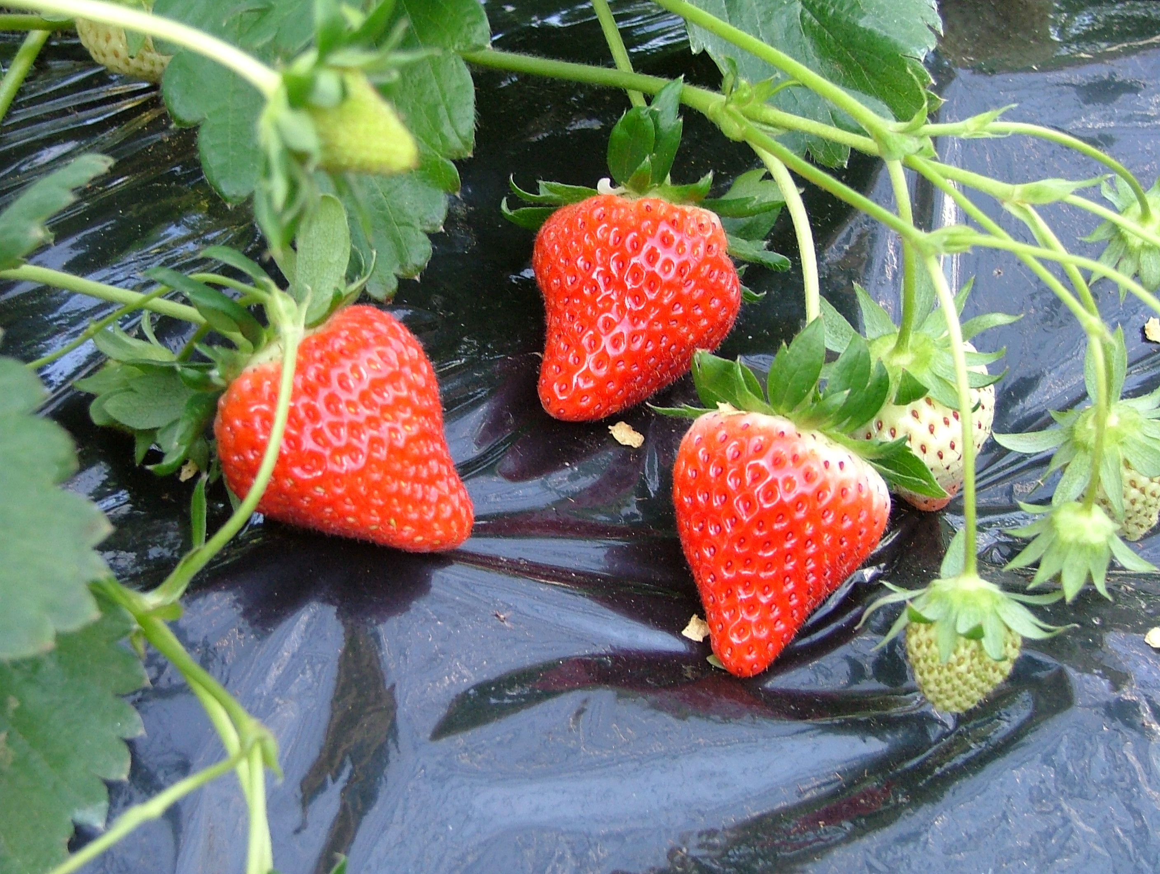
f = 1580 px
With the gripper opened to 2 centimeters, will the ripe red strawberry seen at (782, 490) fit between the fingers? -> no
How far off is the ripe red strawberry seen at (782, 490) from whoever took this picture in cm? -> 24.0 centimeters
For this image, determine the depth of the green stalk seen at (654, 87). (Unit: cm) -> 27.3 centimeters
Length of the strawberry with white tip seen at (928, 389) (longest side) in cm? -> 3.9 centimeters
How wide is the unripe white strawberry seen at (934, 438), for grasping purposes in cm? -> 2.3 centimeters
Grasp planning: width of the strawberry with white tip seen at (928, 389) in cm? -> 2.7 centimeters
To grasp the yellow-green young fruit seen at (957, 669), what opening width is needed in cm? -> 1.5 centimeters
